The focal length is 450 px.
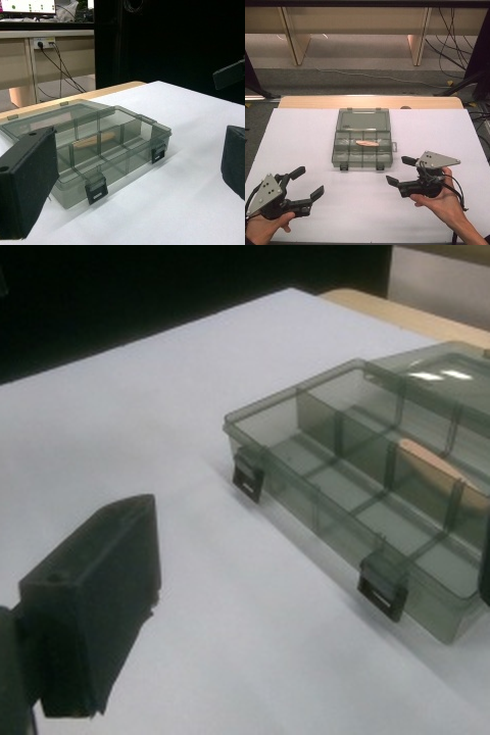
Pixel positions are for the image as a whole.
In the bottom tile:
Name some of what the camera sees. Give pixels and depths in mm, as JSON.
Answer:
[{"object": "box", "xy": [417, 480], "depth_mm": 262}]

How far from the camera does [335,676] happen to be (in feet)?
0.674

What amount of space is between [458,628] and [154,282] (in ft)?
2.147

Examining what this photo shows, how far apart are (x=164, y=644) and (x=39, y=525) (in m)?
0.138

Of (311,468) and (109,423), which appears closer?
(311,468)

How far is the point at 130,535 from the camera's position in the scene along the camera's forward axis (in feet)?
0.238

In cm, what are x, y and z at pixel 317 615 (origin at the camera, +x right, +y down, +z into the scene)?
(3.8, 6.6, 23.1)

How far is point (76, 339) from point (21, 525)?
41.9 centimetres

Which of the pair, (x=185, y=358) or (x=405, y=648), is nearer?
(x=405, y=648)

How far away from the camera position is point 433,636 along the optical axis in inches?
8.25

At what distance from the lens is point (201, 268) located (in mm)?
705

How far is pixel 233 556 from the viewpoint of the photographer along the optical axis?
0.268m

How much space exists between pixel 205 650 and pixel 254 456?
120 millimetres

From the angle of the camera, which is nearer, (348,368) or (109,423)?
(348,368)

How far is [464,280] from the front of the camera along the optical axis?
2.365 metres

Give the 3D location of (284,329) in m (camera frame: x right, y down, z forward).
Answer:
(0.047, -0.185, 0.509)

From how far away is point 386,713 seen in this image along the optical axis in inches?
7.49

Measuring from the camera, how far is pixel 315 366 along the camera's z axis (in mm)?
435
